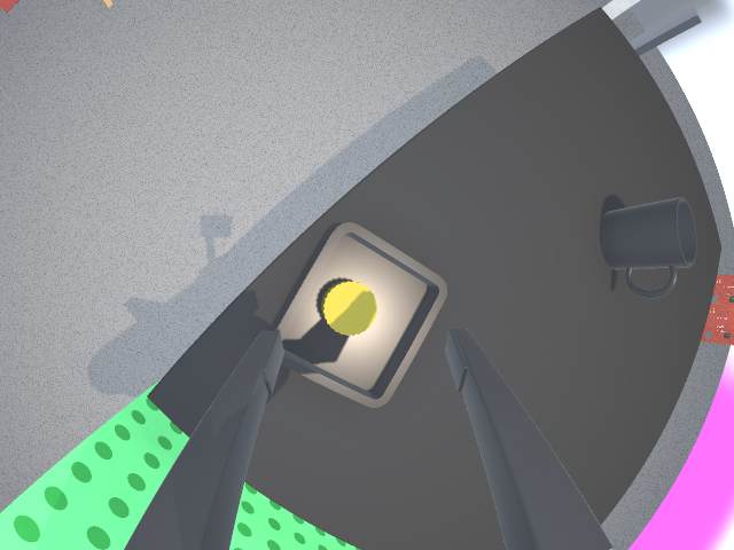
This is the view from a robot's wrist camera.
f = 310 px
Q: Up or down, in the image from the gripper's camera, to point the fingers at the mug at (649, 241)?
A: up
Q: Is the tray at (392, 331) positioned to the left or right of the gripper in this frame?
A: right
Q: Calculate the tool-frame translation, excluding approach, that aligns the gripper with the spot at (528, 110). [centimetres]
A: 19.2 centimetres right, 12.8 centimetres up
